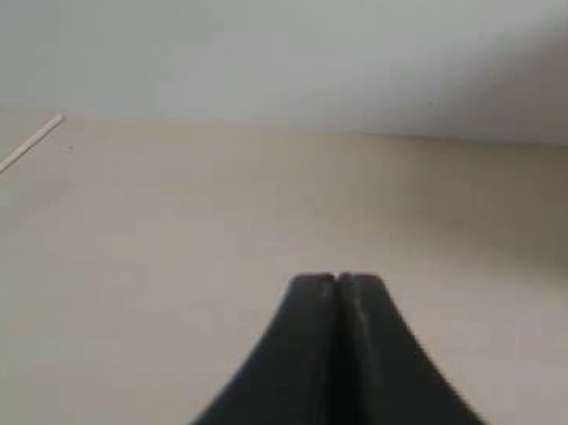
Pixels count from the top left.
Guess how far the spot at (x=312, y=386) is from the lens.
1. 28.6 cm
2. 4.8 cm
3. 15.7 cm
4. 8.7 cm
4. 8.7 cm
Which is farther out, the spot at (x=382, y=191) or the spot at (x=541, y=264)?
1. the spot at (x=541, y=264)
2. the spot at (x=382, y=191)
2. the spot at (x=382, y=191)
I need to know which of the spot at (x=269, y=353) and the spot at (x=5, y=329) is farther from the camera.
1. the spot at (x=5, y=329)
2. the spot at (x=269, y=353)
1. the spot at (x=5, y=329)
As seen in the photo, which lies farther from the camera: the spot at (x=62, y=185) or the spot at (x=535, y=255)?
1. the spot at (x=62, y=185)
2. the spot at (x=535, y=255)
1. the spot at (x=62, y=185)
